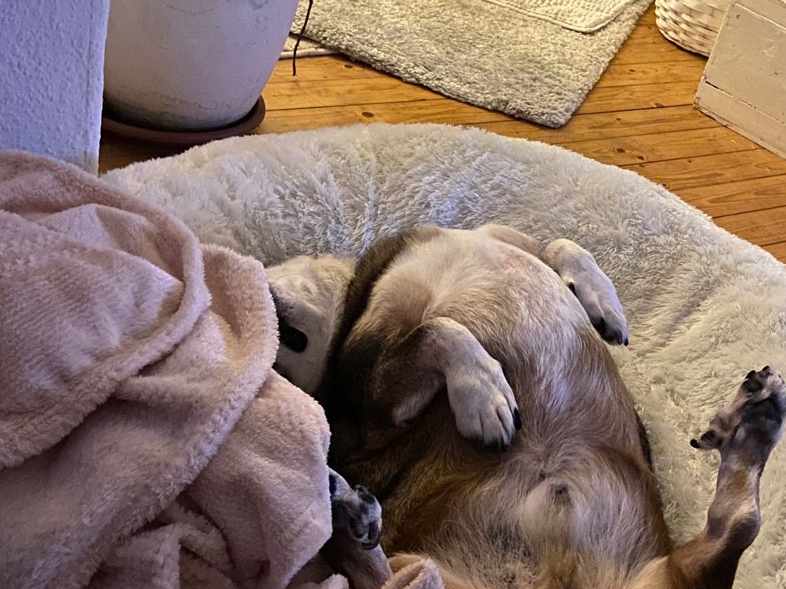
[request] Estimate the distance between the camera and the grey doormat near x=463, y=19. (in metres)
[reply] 2.31 meters
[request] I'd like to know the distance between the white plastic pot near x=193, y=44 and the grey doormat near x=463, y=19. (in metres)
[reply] 0.68 meters
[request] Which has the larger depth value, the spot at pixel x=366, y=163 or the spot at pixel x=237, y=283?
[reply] the spot at pixel x=366, y=163
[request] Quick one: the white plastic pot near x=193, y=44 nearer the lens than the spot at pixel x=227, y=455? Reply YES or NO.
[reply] NO
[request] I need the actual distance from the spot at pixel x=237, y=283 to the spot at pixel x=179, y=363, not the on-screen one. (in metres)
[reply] 0.11 meters
